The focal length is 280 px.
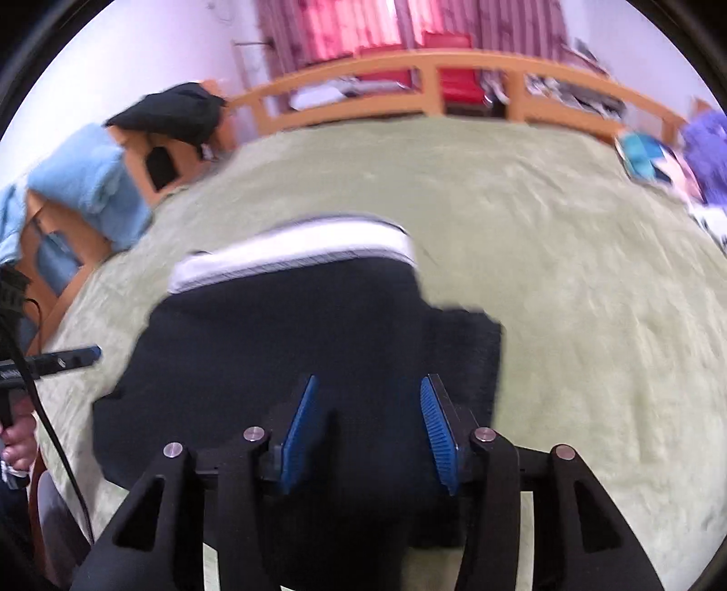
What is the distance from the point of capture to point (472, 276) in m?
0.282

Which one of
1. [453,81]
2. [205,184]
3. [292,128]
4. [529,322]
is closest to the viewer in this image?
[529,322]

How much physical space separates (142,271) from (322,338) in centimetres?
54.5

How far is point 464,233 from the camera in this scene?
334 mm

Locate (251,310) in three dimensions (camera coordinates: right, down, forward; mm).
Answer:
(-91, 1, 203)

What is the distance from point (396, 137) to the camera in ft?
2.082

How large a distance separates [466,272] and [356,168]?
0.382 meters

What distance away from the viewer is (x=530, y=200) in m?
0.371

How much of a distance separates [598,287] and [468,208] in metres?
0.214

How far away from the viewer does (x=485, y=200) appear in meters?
0.382

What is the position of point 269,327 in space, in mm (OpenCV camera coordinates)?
(-71, 13, 191)

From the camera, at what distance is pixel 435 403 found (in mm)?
98

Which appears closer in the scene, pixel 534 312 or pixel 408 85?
pixel 534 312

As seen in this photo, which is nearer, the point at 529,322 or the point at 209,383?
the point at 209,383

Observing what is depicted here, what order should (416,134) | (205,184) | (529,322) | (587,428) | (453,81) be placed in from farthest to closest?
(453,81), (205,184), (416,134), (529,322), (587,428)

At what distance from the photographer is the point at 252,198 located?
1.782ft

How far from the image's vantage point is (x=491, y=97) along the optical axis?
114.8 cm

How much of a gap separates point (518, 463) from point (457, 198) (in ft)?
1.337

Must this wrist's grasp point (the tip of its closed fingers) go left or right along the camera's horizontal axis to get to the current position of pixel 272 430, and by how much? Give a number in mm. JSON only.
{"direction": "left", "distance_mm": 31}

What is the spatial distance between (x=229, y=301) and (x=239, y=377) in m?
0.073

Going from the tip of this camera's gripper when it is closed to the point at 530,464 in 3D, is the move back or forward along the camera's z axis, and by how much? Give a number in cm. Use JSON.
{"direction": "back", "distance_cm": 6.3}

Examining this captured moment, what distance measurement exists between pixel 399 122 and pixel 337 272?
30.03 inches

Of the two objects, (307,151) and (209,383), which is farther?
(307,151)

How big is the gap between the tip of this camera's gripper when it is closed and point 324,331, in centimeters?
6.2

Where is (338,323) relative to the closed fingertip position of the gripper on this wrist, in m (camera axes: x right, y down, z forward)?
(-0.021, -0.028, 0.051)

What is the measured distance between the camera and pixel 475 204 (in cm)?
37.9

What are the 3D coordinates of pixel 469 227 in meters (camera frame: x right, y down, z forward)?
(0.131, -0.107, 0.342)
